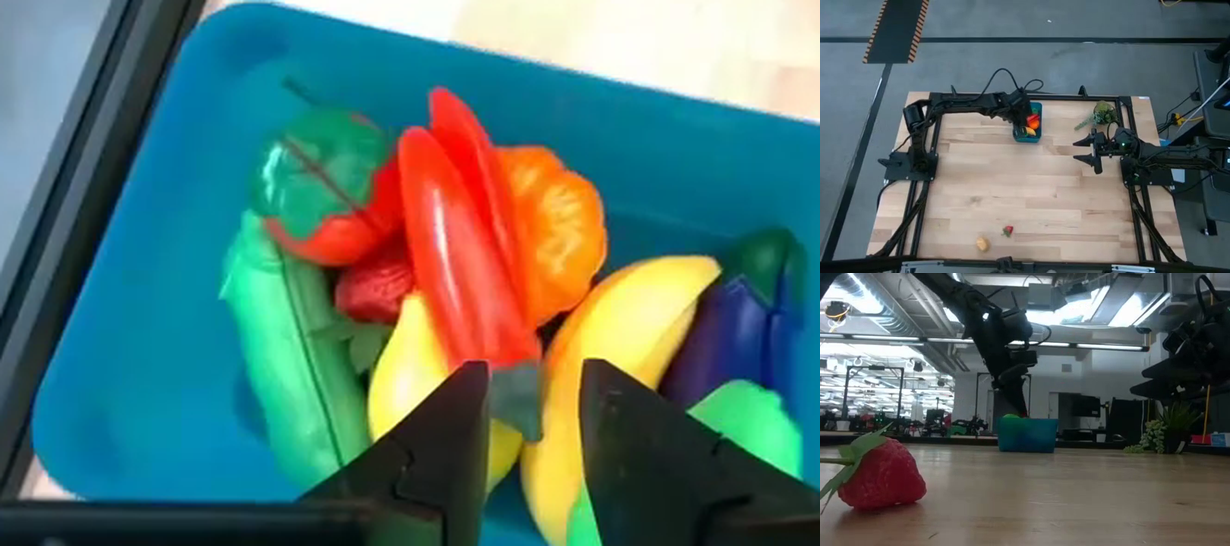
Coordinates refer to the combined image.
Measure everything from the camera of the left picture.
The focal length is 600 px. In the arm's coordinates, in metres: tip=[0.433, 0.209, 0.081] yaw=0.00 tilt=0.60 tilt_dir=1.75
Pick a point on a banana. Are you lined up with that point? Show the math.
Banana: at (626, 345)
Going straight down, the gripper lands at: (542, 398)
Offset right in the picture ≈ 0.020 m
Offset up in the picture ≈ 0.013 m
Picture right, in the arm's axes = (cos(yaw), sin(yaw)) = (cos(0.00), sin(0.00)) = (1.000, 0.000)
Picture up, in the arm's axes = (-sin(yaw), cos(yaw)) = (0.000, 1.000)
Move = offset right × picture right + offset up × picture up = 0.020 × (1.000, 0.000) + 0.013 × (0.000, 1.000) = (0.020, 0.013) m
Target = tip + move = (0.433, 0.209) + (0.020, 0.013) = (0.453, 0.222) m
Length of the move = √(0.020² + 0.013²) = 0.024 m
Lined up (within 0.02 m)? 0.024 ≥ 0.02, so no
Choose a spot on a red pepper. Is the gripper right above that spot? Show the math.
Red pepper: at (451, 239)
Going straight down, the gripper lands at: (542, 398)
Offset right in the picture ≈ -0.019 m
Offset up in the picture ≈ 0.034 m
Picture right, in the arm's axes = (cos(yaw), sin(yaw)) = (cos(0.00), sin(0.00)) = (1.000, 0.000)
Picture up, in the arm's axes = (-sin(yaw), cos(yaw)) = (0.000, 1.000)
Move = offset right × picture right + offset up × picture up = -0.019 × (1.000, 0.000) + 0.034 × (0.000, 1.000) = (-0.019, 0.034) m
Target = tip + move = (0.433, 0.209) + (-0.019, 0.034) = (0.414, 0.243) m
Length of the move = √((-0.019)² + 0.034²) = 0.039 m
Lined up (within 0.02 m)? 0.039 ≥ 0.02, so no
